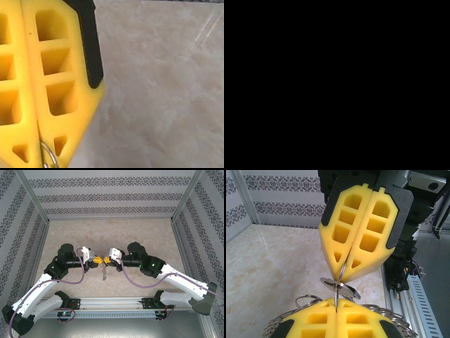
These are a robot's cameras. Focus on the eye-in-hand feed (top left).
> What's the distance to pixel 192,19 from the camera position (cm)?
75.3 centimeters from the camera.
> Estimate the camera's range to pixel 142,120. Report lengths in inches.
Estimated at 20.7 inches.
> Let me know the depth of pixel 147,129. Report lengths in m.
Around 0.519 meters.
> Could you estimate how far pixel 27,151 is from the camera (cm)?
10.2 centimeters.
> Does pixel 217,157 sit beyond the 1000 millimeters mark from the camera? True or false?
false
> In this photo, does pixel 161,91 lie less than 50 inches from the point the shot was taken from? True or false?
true
